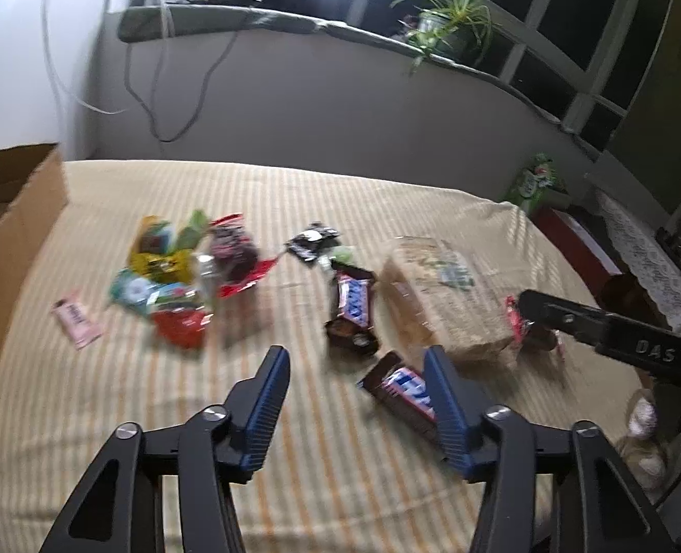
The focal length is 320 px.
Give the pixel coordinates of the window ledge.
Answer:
(282,24)

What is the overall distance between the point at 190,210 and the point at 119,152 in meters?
0.513

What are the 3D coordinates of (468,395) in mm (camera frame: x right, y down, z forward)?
(38, 37, 85)

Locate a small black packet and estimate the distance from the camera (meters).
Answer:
(312,241), 0.266 meters

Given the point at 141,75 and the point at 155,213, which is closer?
the point at 155,213

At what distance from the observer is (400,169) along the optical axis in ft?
2.529

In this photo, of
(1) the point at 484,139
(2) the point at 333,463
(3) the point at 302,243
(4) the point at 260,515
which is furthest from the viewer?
(1) the point at 484,139

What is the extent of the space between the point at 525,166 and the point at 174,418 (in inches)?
41.82

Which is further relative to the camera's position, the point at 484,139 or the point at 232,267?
the point at 484,139

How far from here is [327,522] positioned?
12.3 centimetres

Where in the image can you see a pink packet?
(77,319)

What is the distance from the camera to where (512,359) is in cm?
23.3

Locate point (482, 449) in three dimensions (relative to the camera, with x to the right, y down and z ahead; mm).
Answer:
(36, 45, 67)

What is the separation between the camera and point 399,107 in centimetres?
64.1

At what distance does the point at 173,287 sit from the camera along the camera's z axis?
18.7cm

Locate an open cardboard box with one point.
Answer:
(6, 238)

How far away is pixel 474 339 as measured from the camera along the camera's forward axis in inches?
7.73

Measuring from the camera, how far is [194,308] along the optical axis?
0.180m

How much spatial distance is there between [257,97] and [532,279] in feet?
1.963

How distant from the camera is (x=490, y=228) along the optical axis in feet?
1.301

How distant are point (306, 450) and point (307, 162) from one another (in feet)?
2.159
